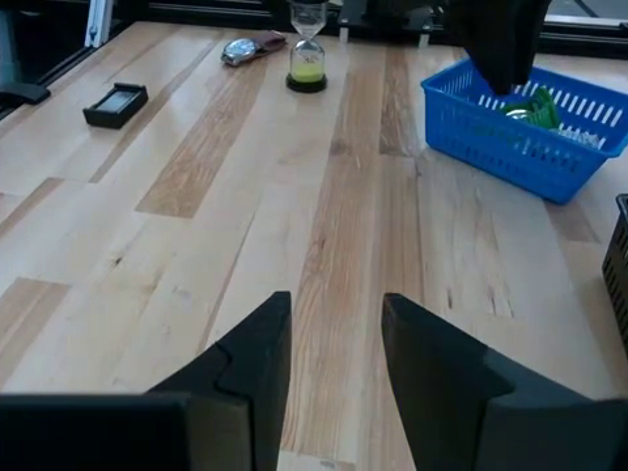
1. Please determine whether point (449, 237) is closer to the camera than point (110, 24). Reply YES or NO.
YES
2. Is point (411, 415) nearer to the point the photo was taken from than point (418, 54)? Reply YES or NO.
YES
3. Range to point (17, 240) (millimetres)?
about 284mm
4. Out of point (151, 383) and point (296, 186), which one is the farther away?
point (296, 186)
